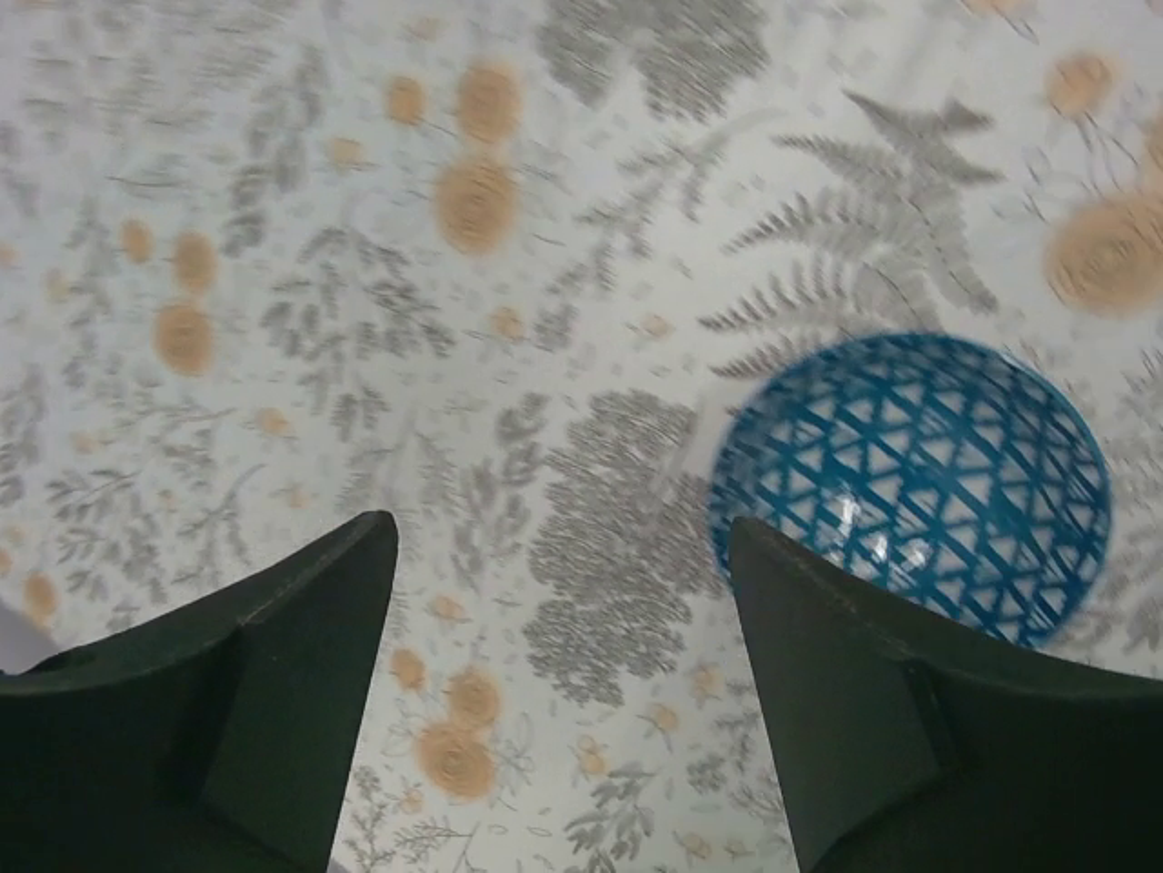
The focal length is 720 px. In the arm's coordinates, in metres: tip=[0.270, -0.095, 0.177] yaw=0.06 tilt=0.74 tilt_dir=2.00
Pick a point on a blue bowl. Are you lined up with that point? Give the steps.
Blue bowl: pixel (918, 459)
Where the gripper would land if it went straight down: (685, 417)
Gap right in the image ≈ 0.088 m
Gap up in the image ≈ -0.010 m
Image right, in the arm's axes = (cos(yaw), sin(yaw)) = (cos(0.06), sin(0.06)) = (0.998, 0.060)
Image up, in the arm's axes = (-sin(yaw), cos(yaw)) = (-0.060, 0.998)
Move = gap right × image right + gap up × image up = 0.088 × (0.998, 0.060) + (-0.010) × (-0.060, 0.998) = (0.088, -0.005) m
New position = tip + move = (0.270, -0.095) + (0.088, -0.005) = (0.358, -0.100) m
Distance to move = √(0.088² + (-0.005)²) = 0.088 m
Lined up (within 0.02 m)? 0.088 ≥ 0.02, so no
